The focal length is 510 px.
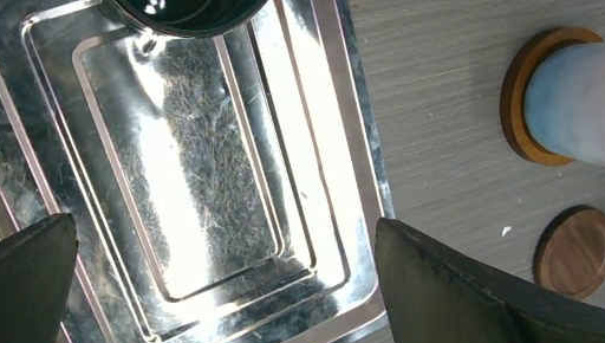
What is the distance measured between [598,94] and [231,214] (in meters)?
0.25

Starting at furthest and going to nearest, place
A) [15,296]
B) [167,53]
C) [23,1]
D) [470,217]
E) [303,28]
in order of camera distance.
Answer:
[470,217]
[303,28]
[167,53]
[23,1]
[15,296]

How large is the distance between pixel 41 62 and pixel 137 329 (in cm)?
18.1

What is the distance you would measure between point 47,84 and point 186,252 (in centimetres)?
13.7

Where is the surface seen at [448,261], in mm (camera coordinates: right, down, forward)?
(29, 18, 109)

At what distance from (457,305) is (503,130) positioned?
35.4cm

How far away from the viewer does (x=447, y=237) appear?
426mm

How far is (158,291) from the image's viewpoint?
0.33 metres

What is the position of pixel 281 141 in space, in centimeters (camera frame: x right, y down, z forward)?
(-1.5, -2.0, 34.5)

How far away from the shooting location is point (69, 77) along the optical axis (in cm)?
27.8

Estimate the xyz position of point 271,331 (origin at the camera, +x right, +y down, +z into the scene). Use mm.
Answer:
(-24, 117, 375)

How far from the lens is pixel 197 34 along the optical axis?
0.731ft

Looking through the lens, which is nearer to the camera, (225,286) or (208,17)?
(208,17)

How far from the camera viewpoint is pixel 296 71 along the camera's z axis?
1.109 feet

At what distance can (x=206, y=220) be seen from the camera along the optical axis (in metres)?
0.33

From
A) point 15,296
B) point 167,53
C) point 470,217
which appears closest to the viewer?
point 15,296

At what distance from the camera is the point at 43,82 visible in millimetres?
272

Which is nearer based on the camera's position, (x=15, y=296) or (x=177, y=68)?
(x=15, y=296)

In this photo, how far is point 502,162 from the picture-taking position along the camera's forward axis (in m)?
0.43

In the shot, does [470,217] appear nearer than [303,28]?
No

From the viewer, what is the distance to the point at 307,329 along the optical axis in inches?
15.27

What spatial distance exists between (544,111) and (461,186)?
7.9cm

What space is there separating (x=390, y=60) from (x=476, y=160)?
114mm
